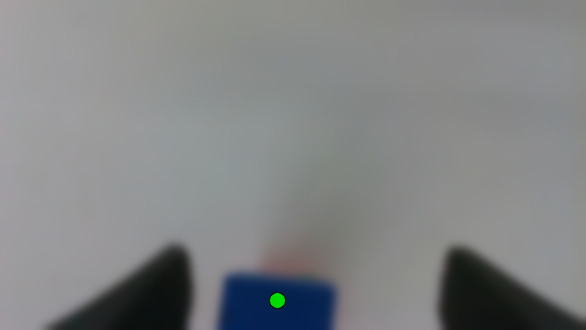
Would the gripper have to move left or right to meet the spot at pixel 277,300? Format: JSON {"estimate": "left"}
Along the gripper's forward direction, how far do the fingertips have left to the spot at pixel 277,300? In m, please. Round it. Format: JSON {"estimate_m": 0.07}
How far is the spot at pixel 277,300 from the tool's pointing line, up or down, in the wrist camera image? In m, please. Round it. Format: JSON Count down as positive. {"down_m": 0.06}
